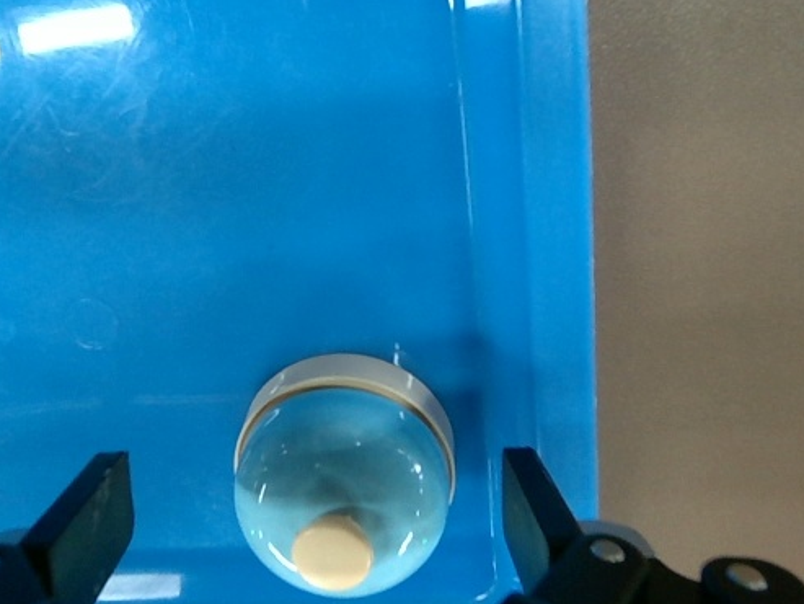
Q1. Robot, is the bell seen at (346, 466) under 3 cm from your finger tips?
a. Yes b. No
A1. a

